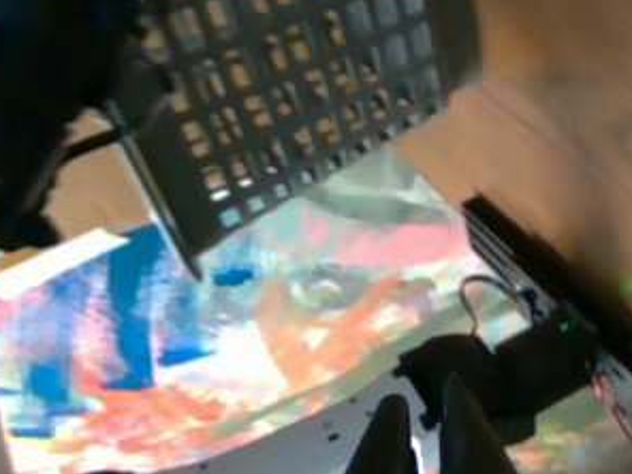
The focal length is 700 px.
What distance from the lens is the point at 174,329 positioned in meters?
1.140

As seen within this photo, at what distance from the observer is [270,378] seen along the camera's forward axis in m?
1.245

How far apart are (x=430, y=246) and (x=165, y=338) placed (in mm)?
461

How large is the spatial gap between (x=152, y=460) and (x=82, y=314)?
32.3 cm

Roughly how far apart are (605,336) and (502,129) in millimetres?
186

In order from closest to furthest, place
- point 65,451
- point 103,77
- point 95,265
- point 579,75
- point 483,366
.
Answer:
point 103,77 < point 579,75 < point 483,366 < point 95,265 < point 65,451

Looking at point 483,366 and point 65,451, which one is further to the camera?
point 65,451

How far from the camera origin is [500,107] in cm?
55.0

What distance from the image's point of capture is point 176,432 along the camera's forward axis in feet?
4.078

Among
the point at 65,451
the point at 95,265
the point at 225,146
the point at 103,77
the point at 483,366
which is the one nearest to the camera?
the point at 103,77

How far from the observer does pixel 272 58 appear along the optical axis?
470 millimetres

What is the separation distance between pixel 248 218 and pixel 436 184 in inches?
14.21

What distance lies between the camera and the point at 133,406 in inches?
46.93

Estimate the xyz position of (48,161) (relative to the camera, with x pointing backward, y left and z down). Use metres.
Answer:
(-0.281, 0.102, -0.030)

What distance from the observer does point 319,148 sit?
0.519m

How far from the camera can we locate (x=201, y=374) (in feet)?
3.927

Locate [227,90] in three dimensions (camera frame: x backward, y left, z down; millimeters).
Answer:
(-468, 57, -98)

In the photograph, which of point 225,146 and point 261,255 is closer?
point 225,146

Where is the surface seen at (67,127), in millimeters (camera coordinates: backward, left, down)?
(-278, 94, -43)

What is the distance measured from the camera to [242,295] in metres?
1.144

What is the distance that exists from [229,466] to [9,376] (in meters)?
0.731

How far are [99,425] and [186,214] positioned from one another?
81.3 cm

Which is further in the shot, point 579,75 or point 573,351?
point 573,351
